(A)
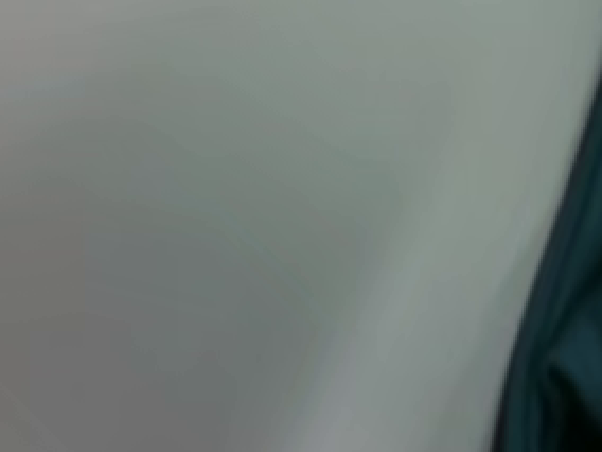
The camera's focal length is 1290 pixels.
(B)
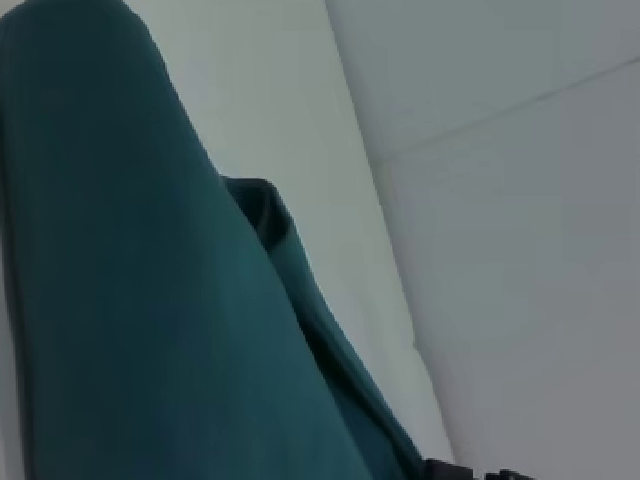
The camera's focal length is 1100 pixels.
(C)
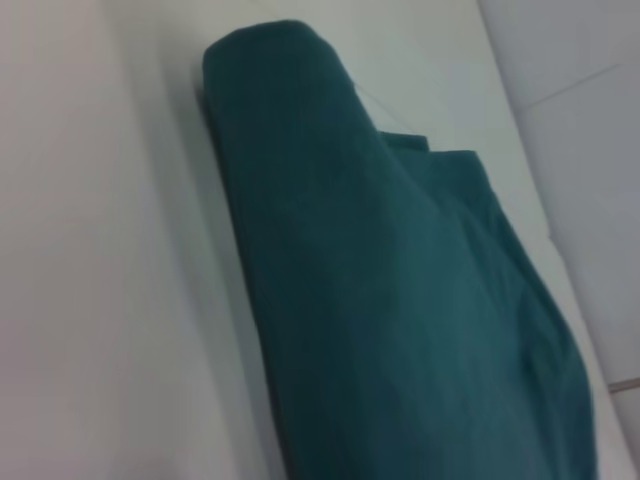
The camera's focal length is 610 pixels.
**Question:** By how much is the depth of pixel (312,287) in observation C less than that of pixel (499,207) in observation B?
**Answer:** 75.2 centimeters

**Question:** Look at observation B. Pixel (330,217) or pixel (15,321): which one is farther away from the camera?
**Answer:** pixel (330,217)

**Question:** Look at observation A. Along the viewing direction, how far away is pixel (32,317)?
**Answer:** 11.7 centimeters

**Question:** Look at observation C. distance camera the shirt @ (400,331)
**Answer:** 21.6 centimeters

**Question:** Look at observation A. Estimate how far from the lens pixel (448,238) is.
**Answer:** 19.5 centimeters

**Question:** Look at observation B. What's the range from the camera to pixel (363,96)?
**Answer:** 106.1 centimeters

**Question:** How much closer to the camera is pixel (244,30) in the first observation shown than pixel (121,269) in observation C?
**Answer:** 4.7 centimeters

